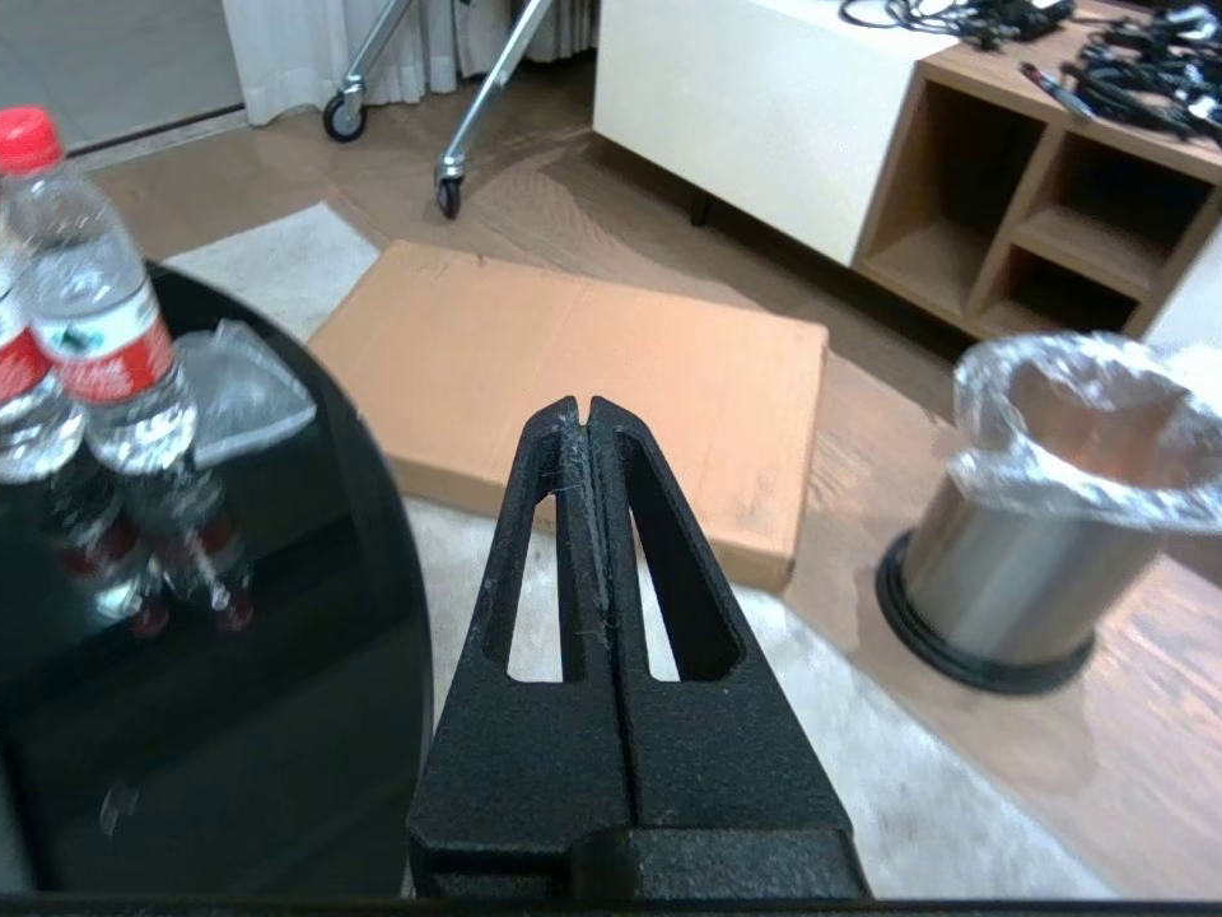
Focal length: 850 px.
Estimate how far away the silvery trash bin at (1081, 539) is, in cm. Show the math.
True size ≈ 36.8 cm
Edges: (1021, 692), (1157, 350)
Size in pixels = √((1157 - 1021)² + (692 - 350)²) = 368 px
Depth = focal length · true size / size in pixels = 850 · 36.8 / 368 = 85.0 cm
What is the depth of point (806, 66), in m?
1.198
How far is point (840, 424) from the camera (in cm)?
122.3
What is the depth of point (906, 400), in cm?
125.8
